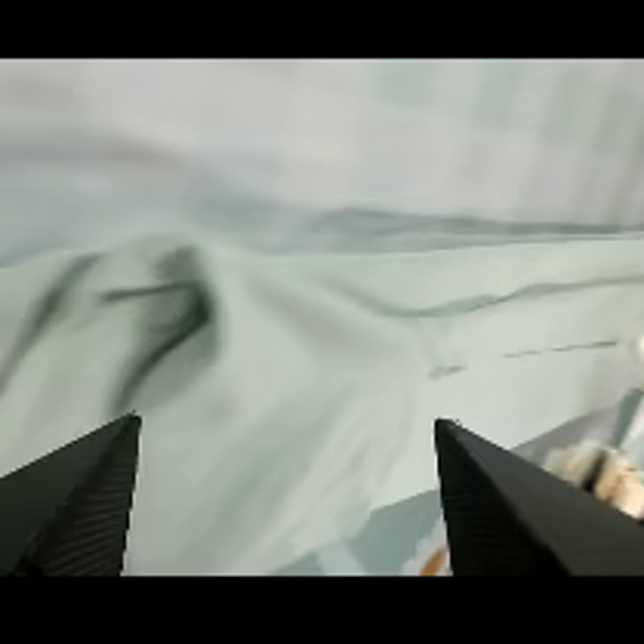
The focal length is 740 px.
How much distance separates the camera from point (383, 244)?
0.319 metres

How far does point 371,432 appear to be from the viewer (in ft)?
1.265

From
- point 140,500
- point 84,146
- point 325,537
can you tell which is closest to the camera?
point 84,146

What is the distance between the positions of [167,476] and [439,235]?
16.8 centimetres

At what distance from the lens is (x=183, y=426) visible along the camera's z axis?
27.1cm

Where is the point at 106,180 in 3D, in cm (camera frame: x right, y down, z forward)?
(-5.9, -3.9, 20.1)

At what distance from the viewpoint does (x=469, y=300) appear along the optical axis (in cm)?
40.8

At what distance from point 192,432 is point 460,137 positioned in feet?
0.571

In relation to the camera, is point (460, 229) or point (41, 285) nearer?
point (41, 285)

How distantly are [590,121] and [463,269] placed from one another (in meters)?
0.124

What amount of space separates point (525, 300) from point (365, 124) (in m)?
0.228

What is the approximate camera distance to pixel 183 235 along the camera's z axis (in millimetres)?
231

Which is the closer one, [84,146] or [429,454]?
[84,146]

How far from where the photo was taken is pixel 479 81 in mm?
324

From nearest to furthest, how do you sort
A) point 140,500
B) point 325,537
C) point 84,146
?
point 84,146, point 140,500, point 325,537

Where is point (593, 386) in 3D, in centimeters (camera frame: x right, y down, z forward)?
(24.2, 5.8, 67.0)

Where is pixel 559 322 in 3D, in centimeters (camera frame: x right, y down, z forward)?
(16.7, 0.0, 52.9)

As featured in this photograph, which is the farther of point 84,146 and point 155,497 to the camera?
point 155,497

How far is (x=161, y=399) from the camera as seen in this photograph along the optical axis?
0.256 m

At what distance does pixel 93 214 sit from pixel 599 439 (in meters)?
0.689

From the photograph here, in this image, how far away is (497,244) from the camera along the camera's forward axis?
40.4cm

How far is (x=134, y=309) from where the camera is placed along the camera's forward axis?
0.229 meters

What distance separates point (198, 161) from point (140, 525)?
0.458ft
